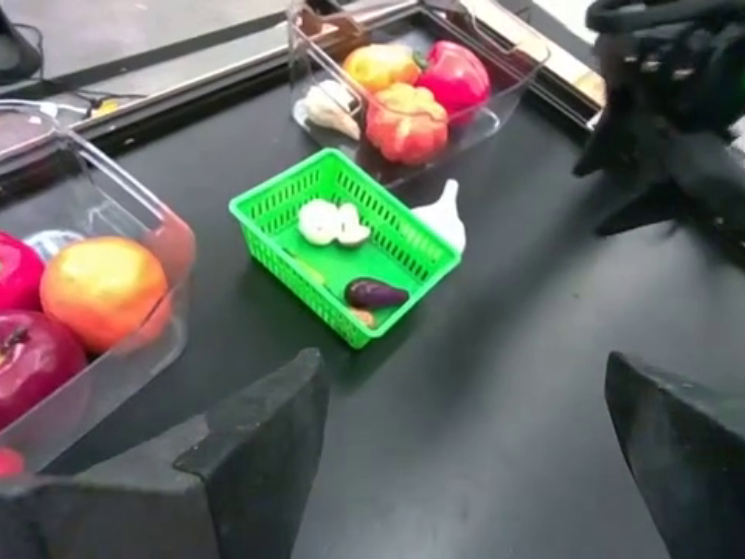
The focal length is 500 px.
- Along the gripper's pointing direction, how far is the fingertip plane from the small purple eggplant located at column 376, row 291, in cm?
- 28 cm
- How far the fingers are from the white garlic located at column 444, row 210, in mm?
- 358 mm
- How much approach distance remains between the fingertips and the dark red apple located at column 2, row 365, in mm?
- 123 mm
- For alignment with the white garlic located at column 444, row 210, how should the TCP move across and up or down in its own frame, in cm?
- 1 cm right; 4 cm down
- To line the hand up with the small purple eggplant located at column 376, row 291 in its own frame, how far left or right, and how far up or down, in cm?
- 5 cm left; 9 cm down
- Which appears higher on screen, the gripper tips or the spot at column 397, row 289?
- the spot at column 397, row 289
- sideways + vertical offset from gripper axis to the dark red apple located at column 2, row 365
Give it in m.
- 0.22 m left; 0.07 m down
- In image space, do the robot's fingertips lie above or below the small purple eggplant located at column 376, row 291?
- below
